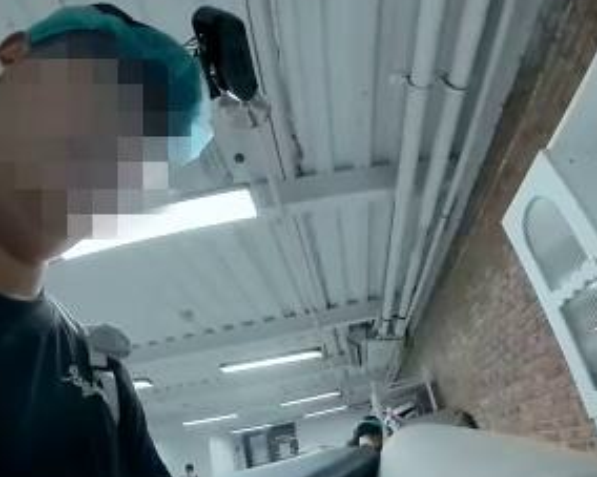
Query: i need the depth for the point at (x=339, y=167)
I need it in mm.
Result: Around 2037 millimeters.
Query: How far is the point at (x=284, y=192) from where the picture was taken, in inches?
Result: I'd estimate 78.4 inches.
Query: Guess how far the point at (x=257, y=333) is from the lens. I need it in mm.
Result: Around 3580 millimeters.
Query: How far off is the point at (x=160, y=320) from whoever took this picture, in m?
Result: Its depth is about 3.432 meters.
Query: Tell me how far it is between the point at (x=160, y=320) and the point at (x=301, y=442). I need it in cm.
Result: My estimate is 216.3 centimeters.
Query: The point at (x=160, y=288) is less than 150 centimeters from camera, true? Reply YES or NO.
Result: NO
